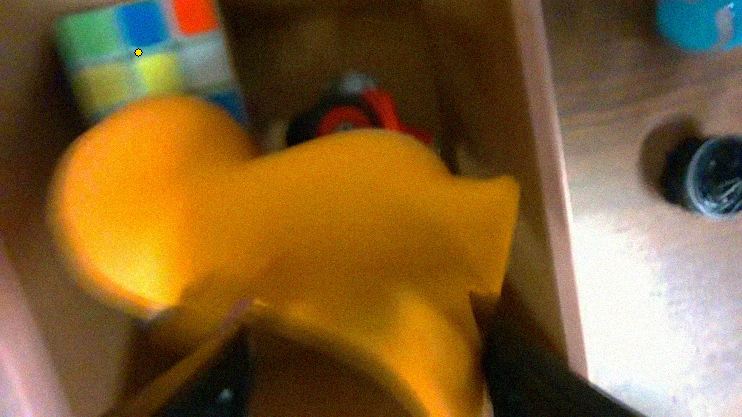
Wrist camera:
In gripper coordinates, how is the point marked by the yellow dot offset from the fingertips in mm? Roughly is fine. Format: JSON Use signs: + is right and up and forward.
{"right_mm": -88, "up_mm": 64, "forward_mm": 83}
